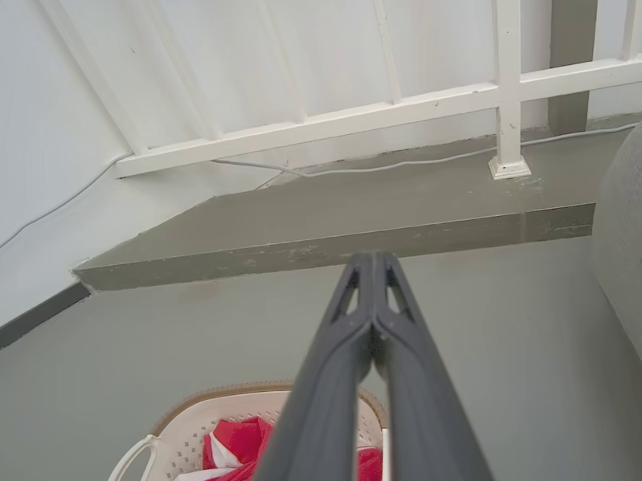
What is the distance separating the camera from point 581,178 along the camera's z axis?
2.231 ft

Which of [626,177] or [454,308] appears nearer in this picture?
[626,177]

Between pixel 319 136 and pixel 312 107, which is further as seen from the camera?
pixel 312 107

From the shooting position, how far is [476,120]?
2.963ft

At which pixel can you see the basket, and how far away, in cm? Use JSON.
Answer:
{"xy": [198, 434], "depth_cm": 49.8}

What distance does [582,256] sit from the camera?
2.065 ft

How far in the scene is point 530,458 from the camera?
43.4cm

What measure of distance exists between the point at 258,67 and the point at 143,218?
46.3 centimetres

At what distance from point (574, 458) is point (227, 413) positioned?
16.02 inches

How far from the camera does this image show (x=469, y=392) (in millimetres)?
516

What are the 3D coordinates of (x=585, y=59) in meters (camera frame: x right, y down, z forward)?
(0.552, -0.379, 0.757)

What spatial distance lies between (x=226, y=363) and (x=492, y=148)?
2.310ft

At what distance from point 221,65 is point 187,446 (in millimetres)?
821

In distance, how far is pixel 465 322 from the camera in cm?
60.5

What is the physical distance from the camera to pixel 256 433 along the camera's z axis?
1.615ft

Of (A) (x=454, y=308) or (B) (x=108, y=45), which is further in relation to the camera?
(B) (x=108, y=45)

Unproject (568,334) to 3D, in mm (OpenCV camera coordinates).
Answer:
(353, 135, 533)

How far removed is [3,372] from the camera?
2.843 ft
